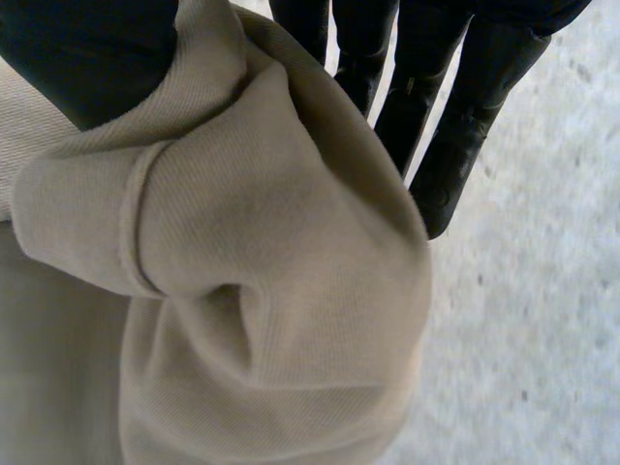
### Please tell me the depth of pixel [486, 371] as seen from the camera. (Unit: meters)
0.421

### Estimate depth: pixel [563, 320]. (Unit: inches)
17.2

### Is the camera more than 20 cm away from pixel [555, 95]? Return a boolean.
True

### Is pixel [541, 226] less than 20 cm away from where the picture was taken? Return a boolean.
False

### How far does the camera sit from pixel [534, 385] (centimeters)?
41.8

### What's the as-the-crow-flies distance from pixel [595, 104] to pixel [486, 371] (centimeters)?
39.6

